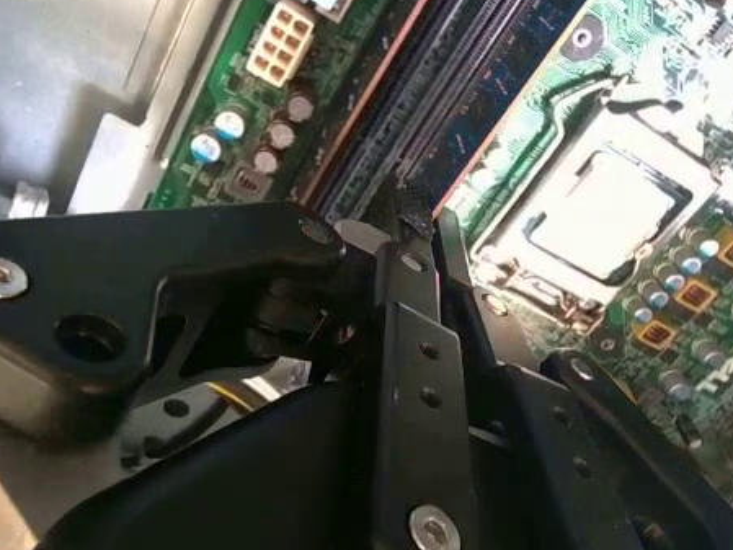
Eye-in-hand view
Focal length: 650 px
Q: What length does the square silver processor have? Tell me briefly.
A: close to 6.5 centimetres
Q: What is the distance between the camera and the square silver processor? Tell me briefly.
A: Roughly 18.9 centimetres.
